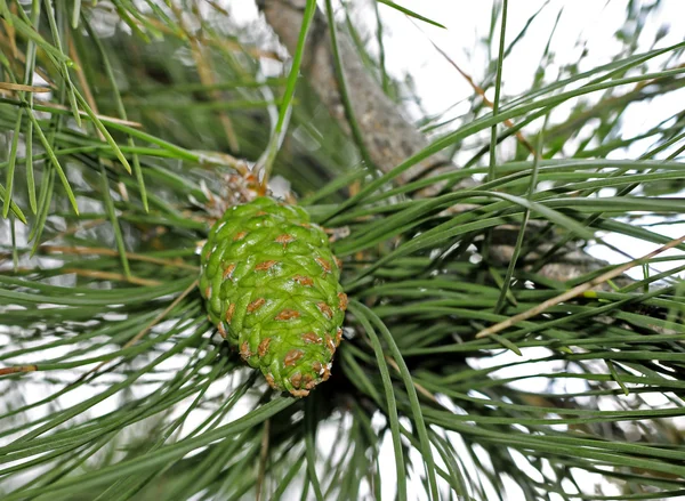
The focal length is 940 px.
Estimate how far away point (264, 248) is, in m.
0.250
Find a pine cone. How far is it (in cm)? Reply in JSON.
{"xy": [275, 291], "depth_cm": 24.0}
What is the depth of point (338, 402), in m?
0.317
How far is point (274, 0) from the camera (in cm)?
34.4
